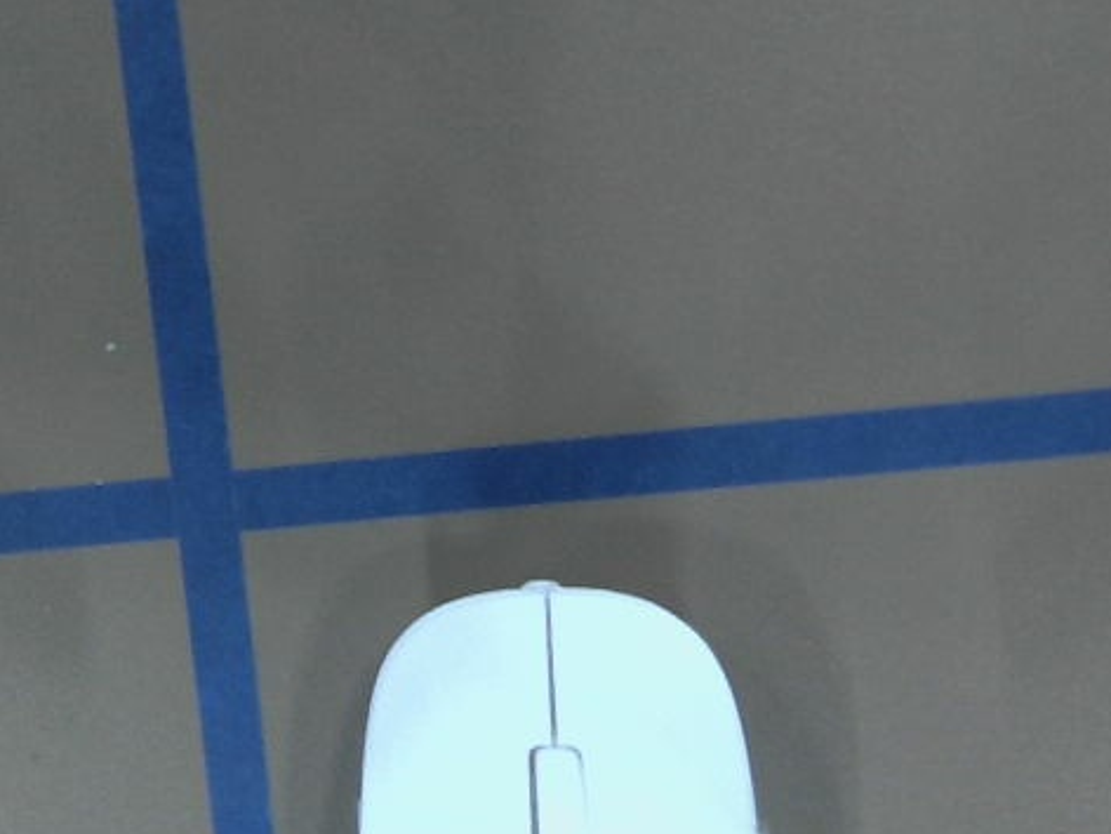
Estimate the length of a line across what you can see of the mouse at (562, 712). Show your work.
Real span ~ 5.2 cm
Opposite edges: (370, 712), (740, 712)
Apparent span = 740 - 370 = 370 px
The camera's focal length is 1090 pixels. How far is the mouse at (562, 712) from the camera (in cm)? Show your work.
Depth = focal length * real span / apparent span = 1090 * 5.2 / 370 = 15.3 cm
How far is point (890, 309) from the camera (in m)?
0.166
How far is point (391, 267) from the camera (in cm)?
17.0
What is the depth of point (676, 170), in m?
0.167
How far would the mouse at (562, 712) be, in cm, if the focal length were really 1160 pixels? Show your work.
Depth = focal length * real span / apparent span = 1160 * 5.2 / 370 = 16.3 cm
